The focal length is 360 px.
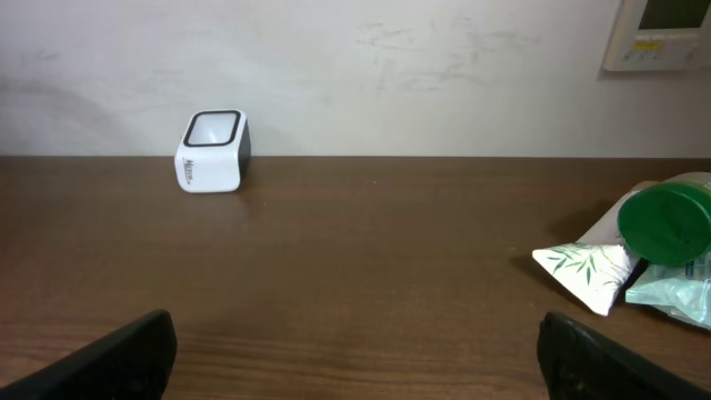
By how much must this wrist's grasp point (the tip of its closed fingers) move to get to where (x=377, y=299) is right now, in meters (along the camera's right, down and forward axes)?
(0.023, 0.059, 0.242)

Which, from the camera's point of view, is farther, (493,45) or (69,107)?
(69,107)

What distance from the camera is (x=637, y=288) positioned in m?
0.304

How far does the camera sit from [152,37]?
1.841 feet

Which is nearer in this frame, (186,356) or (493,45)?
(186,356)

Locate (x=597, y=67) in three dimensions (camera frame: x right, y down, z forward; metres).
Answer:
(0.371, -0.200, 0.542)

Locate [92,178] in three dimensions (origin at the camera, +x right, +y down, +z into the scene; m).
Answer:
(-0.422, -0.034, 0.581)

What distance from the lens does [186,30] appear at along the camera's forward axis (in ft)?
1.816

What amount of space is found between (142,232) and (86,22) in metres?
0.371

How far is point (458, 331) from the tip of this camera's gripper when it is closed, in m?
0.238

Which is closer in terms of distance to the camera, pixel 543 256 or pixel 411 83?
pixel 543 256

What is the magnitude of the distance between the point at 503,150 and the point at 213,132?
1.553ft

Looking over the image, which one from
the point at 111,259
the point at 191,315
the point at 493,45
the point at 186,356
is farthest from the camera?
the point at 493,45

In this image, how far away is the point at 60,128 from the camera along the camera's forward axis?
64.6cm

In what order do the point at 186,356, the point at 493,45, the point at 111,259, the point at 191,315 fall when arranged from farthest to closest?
the point at 493,45 → the point at 111,259 → the point at 191,315 → the point at 186,356

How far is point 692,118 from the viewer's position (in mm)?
567

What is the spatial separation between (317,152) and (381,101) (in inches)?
5.64

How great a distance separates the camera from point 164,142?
647mm

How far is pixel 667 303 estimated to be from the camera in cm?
29.1

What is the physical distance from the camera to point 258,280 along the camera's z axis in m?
0.362

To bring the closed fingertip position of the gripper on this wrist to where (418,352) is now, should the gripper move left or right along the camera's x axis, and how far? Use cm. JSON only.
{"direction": "right", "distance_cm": 5.3}

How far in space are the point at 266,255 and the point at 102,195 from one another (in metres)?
0.313

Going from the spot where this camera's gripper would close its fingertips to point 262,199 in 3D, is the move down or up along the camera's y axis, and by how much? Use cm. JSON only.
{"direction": "up", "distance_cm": 3.4}

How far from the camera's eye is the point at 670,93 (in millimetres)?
552

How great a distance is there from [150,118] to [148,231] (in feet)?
0.909

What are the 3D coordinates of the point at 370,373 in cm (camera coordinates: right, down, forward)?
(1.4, 13.2, 27.0)

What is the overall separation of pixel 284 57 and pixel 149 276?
14.72 inches
